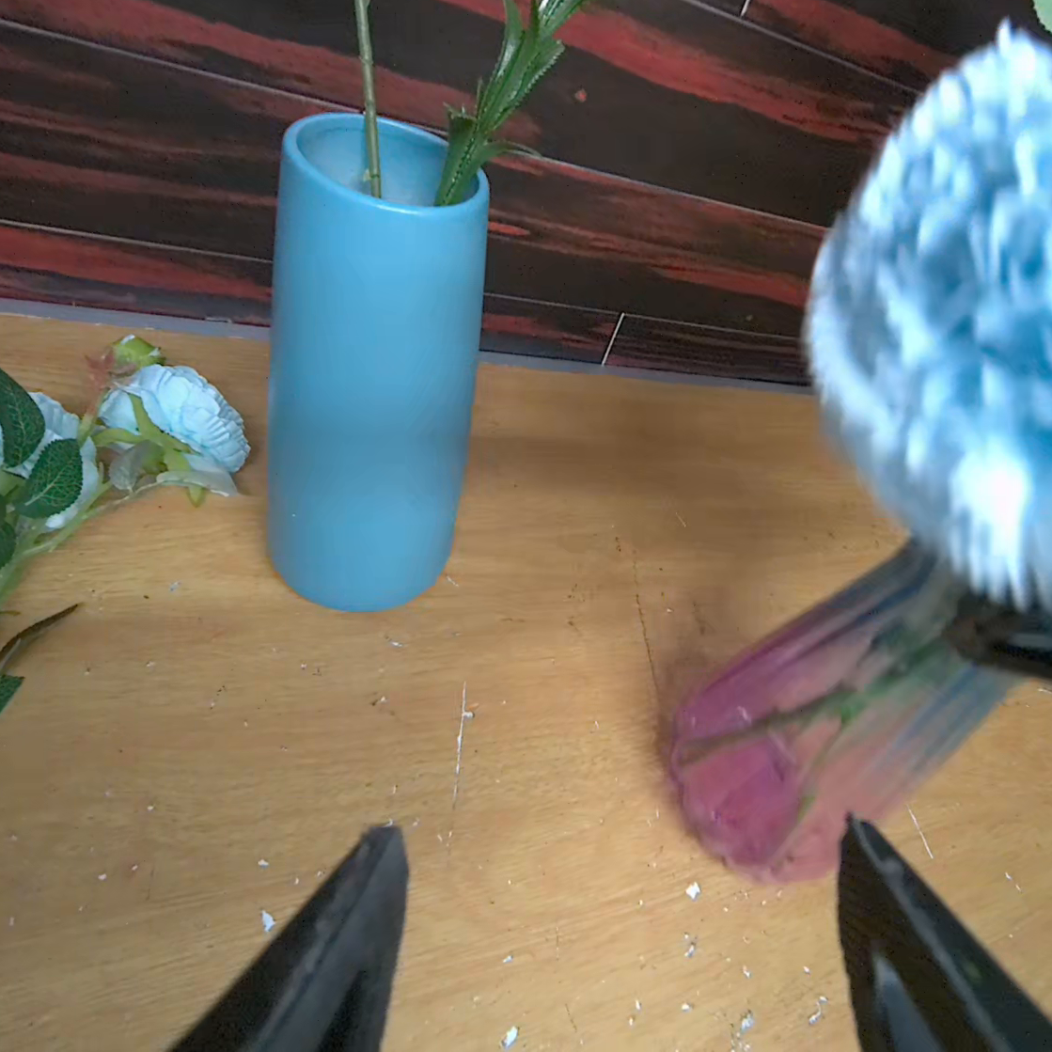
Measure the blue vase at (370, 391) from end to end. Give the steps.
True span ≈ 21.7 cm
Opposite edges: (356, 611), (388, 122)
Apparent span = √((388 - 356)² + (611 - 122)²) = 490 px
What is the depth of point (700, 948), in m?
0.297
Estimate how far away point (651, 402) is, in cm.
56.1
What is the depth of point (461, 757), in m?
0.314
